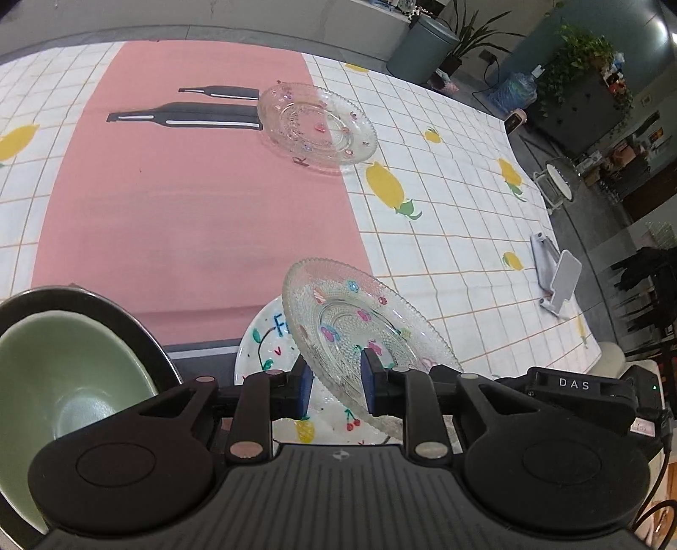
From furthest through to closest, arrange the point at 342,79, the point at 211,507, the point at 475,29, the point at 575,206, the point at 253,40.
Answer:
1. the point at 575,206
2. the point at 475,29
3. the point at 253,40
4. the point at 342,79
5. the point at 211,507

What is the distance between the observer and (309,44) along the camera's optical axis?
119.6 cm

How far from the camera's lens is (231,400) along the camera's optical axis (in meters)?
0.088

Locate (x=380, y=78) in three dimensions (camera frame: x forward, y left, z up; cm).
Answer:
(46.2, -7.0, 35.2)

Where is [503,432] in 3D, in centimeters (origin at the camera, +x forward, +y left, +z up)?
(6.0, -3.8, -3.4)

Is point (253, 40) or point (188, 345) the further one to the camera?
point (253, 40)

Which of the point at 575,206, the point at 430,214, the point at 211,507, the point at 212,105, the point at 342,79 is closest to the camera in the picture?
the point at 211,507

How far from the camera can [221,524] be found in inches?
1.48

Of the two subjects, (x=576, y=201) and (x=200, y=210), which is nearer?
(x=200, y=210)

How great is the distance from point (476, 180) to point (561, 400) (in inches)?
14.64

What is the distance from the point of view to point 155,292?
0.633 feet

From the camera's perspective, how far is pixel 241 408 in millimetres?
77

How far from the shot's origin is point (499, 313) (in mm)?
335

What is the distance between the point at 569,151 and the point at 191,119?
3442 millimetres

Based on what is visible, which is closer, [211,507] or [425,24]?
[211,507]

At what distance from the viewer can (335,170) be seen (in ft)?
1.024

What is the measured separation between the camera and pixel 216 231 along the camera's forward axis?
0.759 feet

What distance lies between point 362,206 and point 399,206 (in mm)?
49

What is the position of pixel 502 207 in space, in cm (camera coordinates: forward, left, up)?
(44.1, -25.4, 11.8)

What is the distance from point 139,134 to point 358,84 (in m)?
0.331

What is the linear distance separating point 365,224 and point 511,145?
194.7 cm

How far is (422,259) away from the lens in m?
0.313

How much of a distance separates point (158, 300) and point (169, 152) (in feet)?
0.459
